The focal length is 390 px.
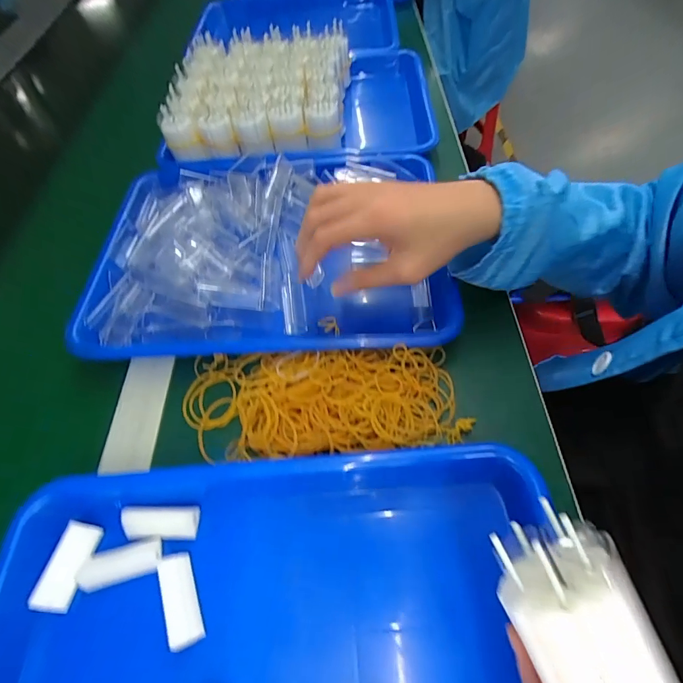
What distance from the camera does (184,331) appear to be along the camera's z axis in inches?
12.63

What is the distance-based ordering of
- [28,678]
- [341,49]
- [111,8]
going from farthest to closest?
[111,8]
[341,49]
[28,678]

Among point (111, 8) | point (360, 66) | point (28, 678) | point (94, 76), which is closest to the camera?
point (28, 678)

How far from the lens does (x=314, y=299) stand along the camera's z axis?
372mm

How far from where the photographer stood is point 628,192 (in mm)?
314

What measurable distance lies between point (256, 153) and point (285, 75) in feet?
0.37

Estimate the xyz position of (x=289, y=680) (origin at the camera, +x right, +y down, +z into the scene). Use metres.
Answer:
(-0.029, 0.187, 0.217)

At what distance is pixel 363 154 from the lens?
43.6cm

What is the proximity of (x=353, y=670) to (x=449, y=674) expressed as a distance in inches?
2.09

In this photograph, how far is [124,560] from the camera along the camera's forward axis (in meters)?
0.25

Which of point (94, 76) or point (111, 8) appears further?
point (94, 76)

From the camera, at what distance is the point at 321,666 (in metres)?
0.22

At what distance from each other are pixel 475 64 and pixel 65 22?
1.20 metres

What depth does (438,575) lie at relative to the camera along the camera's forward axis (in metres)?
0.24

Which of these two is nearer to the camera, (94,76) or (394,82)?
(394,82)

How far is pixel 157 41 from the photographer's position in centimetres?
123.7

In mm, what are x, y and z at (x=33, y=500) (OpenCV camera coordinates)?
(-194, 101, 248)

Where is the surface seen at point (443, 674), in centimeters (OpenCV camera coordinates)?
(5.6, 18.3, 21.7)

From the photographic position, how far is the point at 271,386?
0.30m

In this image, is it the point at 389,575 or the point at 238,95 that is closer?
the point at 389,575

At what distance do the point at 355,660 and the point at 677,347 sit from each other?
0.844 ft

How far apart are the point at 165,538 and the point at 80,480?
6.8 cm

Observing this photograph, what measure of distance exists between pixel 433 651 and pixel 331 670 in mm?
58
